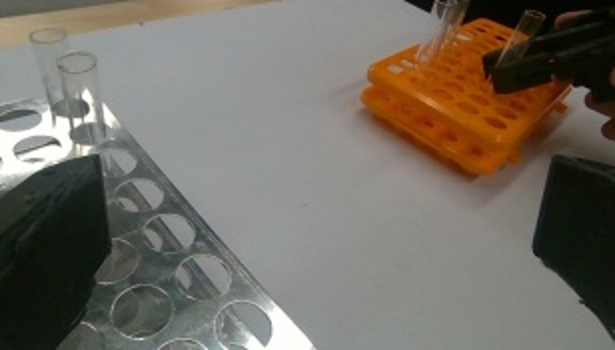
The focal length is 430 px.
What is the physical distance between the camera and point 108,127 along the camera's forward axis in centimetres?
19.7

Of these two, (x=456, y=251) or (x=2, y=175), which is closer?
(x=2, y=175)

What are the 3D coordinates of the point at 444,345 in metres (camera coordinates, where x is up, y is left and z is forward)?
(-0.089, -0.071, 0.236)

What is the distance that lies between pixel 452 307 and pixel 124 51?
0.343 metres

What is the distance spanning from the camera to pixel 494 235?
0.310 meters

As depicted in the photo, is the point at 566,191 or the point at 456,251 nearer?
the point at 566,191

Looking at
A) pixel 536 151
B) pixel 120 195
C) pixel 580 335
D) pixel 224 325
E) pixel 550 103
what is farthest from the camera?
pixel 536 151

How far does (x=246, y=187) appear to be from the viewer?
0.952ft

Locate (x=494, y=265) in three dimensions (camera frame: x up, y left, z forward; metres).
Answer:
(-0.057, -0.119, 0.288)

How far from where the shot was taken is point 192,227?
0.541 feet

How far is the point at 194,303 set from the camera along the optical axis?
0.141 m

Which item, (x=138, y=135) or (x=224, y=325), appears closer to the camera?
(x=224, y=325)

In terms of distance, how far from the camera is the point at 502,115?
13.87 inches

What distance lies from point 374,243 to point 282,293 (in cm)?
7.3

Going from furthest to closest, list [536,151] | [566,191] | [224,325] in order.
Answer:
[536,151]
[224,325]
[566,191]

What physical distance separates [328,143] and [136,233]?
214 mm

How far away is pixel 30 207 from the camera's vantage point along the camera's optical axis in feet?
0.210

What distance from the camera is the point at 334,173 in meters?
0.323

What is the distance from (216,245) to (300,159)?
17.2 centimetres

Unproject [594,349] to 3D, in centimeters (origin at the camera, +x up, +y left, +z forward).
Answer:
(-9.7, -15.9, 25.7)

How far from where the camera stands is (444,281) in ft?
0.884

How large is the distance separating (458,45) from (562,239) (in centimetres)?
39.2

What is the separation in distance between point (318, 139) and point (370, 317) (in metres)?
0.156
